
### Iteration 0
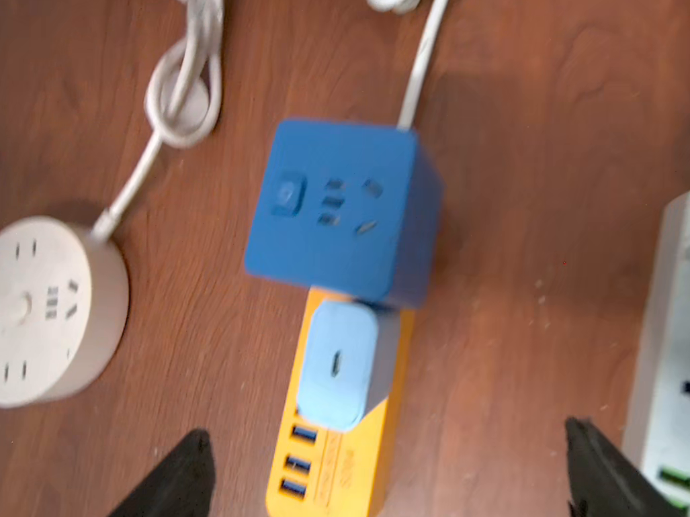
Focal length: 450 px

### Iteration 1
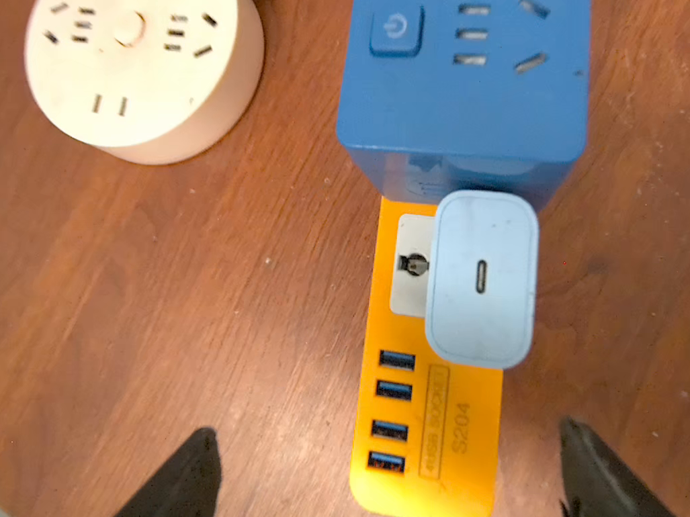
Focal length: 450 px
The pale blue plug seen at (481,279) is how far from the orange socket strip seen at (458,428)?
2.5in
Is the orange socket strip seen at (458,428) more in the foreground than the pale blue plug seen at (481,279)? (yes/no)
No
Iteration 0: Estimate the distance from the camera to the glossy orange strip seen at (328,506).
8.2in
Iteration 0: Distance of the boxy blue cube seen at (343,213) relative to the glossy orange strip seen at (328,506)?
4.8in
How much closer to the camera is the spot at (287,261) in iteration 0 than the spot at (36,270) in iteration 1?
2.4in
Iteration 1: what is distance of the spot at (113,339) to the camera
8.7in
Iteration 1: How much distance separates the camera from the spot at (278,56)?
8.3in
